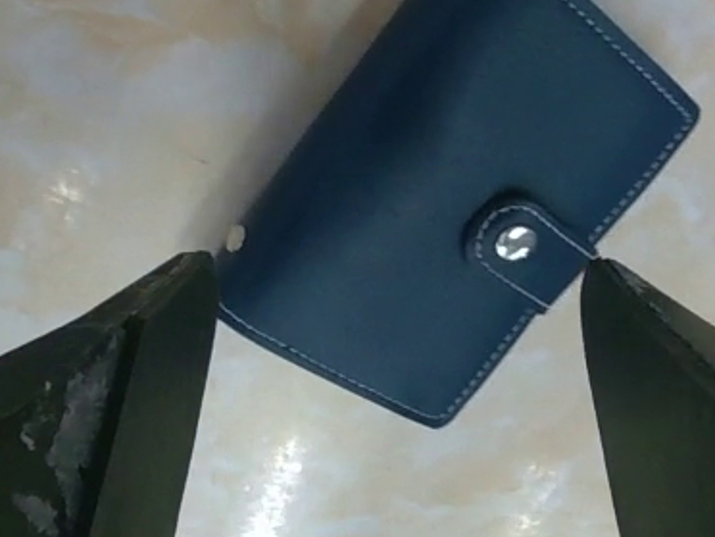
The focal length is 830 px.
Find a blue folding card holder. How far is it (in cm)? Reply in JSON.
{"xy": [500, 126], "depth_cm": 18.5}
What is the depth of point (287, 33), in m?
0.18
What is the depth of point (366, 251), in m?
0.19
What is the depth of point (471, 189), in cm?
18.8
